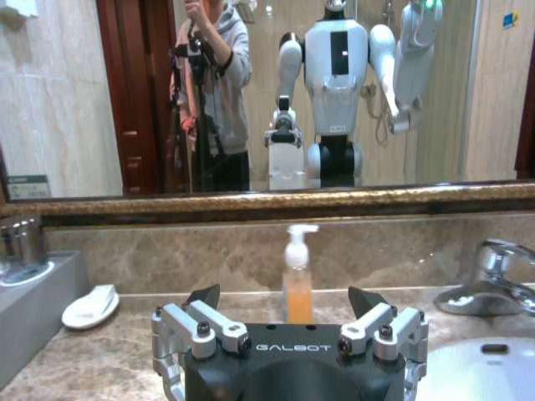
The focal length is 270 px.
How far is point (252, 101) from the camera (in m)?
2.35
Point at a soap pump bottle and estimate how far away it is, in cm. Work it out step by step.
Location: (296, 279)
Endpoints: (284, 273), (310, 274)
Span in the image = √((310 - 284)² + (274 - 273)²) = 26 px
Actual span ≈ 3.9 cm
Depth = focal length × actual span / span in the image = 270 × 3.9 / 26 = 40.5 cm
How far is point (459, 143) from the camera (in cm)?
181.7
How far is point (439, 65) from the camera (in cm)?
198.5
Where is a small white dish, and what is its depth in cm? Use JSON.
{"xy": [75, 321], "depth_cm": 43.5}
